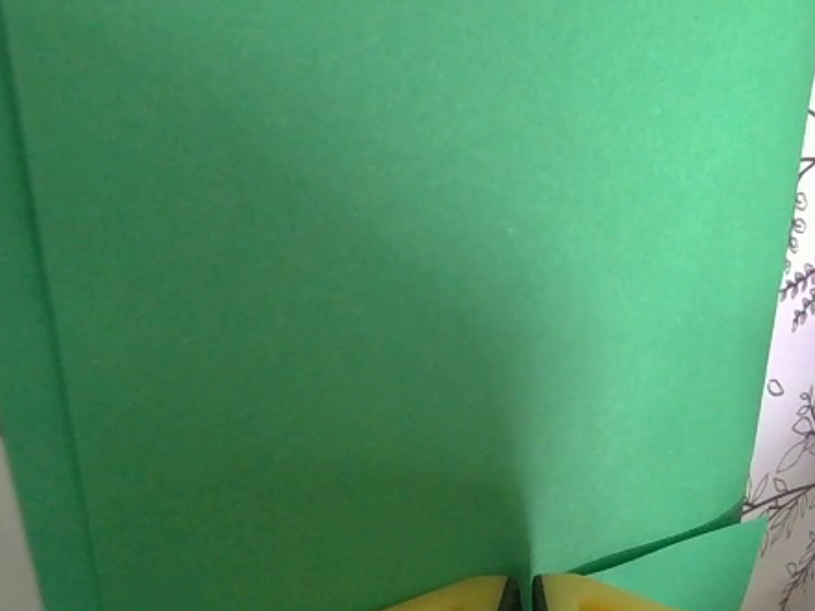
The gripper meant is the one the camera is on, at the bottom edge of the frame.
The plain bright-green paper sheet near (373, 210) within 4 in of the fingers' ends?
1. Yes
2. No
1
